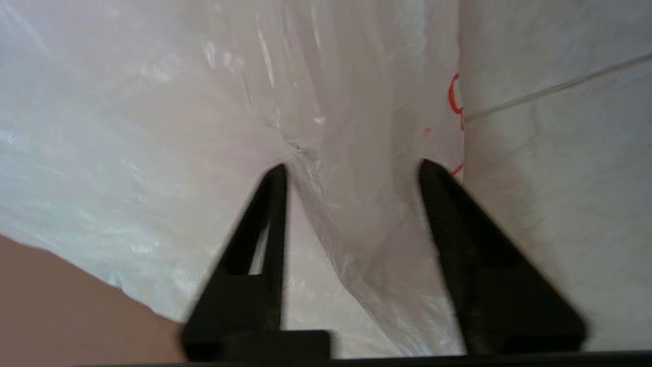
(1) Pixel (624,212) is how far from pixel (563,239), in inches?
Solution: That's roughly 1.4 in.
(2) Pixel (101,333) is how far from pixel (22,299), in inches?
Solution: That's roughly 3.1 in.
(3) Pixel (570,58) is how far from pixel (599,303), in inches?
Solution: That's roughly 7.1 in.
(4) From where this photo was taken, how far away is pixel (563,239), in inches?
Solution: That's 8.4 in.
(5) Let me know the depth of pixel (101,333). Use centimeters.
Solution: I'd estimate 35.5 cm.
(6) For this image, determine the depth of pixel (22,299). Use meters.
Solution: Depth: 0.317 m.
